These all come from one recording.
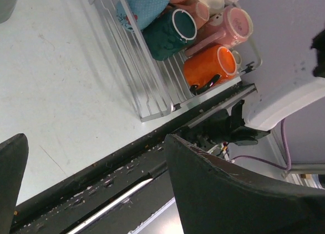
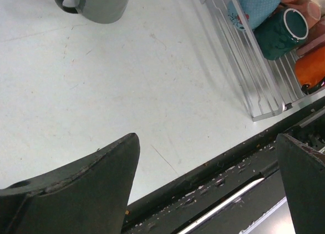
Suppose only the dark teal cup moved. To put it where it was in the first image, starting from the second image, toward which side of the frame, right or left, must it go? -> Left
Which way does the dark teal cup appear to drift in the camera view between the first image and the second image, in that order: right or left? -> Right
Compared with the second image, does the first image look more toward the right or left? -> Right
